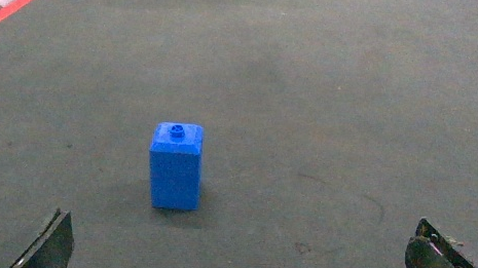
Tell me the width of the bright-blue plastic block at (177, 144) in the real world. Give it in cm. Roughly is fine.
5 cm
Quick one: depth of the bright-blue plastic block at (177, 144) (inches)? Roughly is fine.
14 in
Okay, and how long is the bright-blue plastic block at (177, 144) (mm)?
82 mm
